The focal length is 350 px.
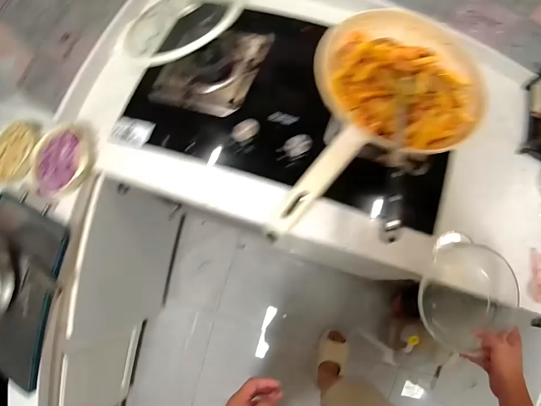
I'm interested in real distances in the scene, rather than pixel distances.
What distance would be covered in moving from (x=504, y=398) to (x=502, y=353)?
0.073m

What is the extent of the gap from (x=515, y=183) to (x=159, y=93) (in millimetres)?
805

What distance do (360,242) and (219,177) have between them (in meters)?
0.292

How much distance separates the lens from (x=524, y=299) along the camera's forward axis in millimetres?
588

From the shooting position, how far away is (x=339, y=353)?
1.223 m

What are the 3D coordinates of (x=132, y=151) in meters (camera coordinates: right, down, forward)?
(-0.301, -0.117, 0.712)

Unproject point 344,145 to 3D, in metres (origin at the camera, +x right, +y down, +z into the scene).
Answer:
(0.108, -0.088, 0.514)

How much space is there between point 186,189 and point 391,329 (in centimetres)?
95.3

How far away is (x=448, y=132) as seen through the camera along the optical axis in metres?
0.557

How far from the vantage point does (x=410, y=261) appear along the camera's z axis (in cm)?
60.2

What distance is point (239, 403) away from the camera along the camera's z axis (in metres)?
0.446

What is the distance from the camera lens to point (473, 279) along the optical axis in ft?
1.903

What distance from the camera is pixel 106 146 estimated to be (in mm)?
725

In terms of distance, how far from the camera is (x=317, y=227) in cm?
63.9

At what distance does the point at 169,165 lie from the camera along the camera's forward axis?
698 mm

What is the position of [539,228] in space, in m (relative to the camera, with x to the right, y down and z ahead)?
(0.601, 0.037, 0.614)
